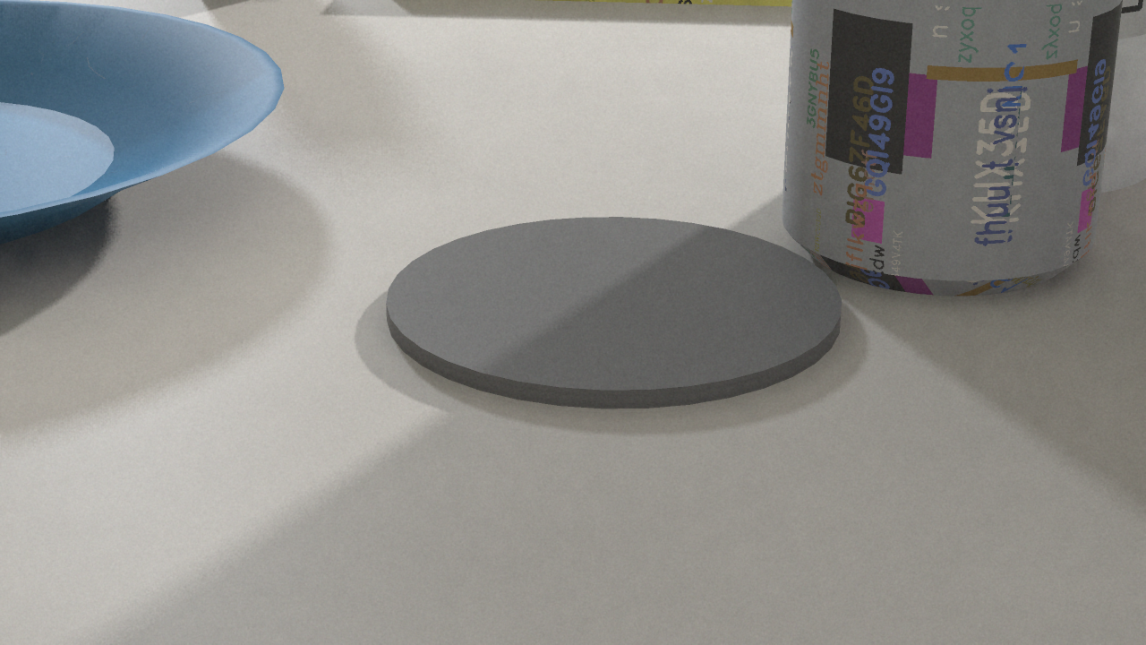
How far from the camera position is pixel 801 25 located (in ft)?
1.412

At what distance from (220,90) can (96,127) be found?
0.038 meters

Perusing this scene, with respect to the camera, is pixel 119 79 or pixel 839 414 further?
pixel 119 79

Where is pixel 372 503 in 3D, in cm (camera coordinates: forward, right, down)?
(34.4, -3.5, 3.2)

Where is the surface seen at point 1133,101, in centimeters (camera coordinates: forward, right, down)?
(49.1, 14.1, -5.5)

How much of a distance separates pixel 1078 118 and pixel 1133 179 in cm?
9.1

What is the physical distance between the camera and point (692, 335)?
1.319 feet

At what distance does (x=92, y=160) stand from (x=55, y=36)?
0.277 feet

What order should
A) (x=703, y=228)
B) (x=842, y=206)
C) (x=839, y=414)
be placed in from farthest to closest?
(x=703, y=228) > (x=842, y=206) > (x=839, y=414)

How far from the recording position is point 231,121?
0.489 metres

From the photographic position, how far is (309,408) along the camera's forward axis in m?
0.379

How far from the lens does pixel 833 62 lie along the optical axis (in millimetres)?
421

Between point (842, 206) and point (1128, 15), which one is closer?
point (842, 206)

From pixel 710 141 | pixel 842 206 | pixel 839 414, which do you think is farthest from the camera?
pixel 710 141

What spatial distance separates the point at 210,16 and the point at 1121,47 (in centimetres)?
31.5

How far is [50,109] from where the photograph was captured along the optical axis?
0.547 metres

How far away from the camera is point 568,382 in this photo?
38.1cm

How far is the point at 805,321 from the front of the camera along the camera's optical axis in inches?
16.11

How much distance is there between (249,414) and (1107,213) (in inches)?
8.89

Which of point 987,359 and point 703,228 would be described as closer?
point 987,359

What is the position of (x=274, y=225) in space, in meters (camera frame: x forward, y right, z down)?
(0.473, -0.072, -0.023)

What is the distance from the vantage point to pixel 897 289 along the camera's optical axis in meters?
0.435

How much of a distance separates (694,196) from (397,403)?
13.8 centimetres
